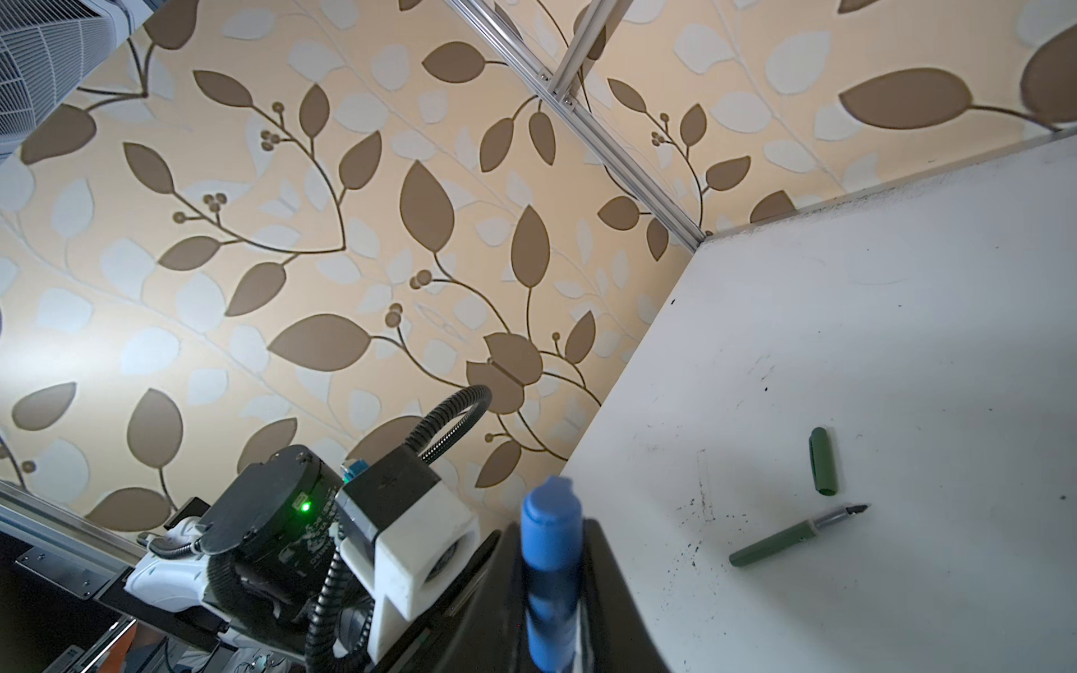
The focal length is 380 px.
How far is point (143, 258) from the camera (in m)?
0.582
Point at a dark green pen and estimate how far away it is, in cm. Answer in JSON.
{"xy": [809, 526], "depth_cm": 31.3}
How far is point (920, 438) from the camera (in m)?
0.295
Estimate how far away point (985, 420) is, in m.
0.271
